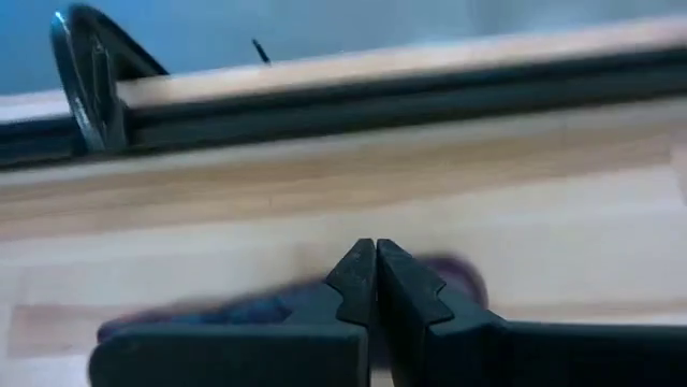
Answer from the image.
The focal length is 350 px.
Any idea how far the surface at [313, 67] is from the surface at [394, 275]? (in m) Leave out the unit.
0.132
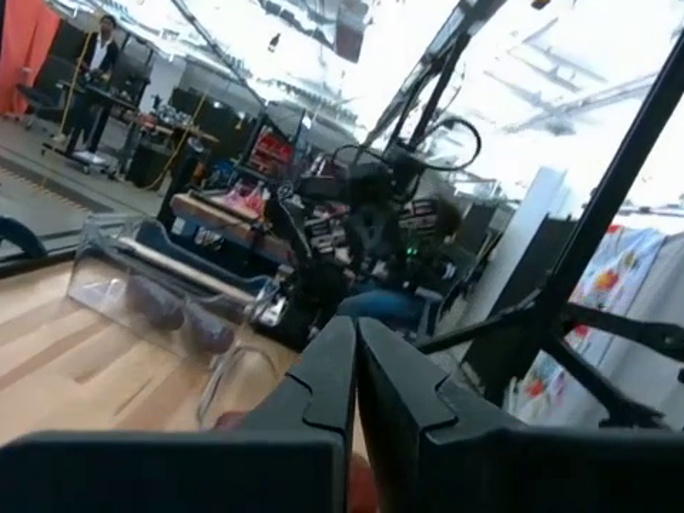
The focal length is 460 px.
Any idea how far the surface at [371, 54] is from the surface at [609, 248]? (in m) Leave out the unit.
3.038
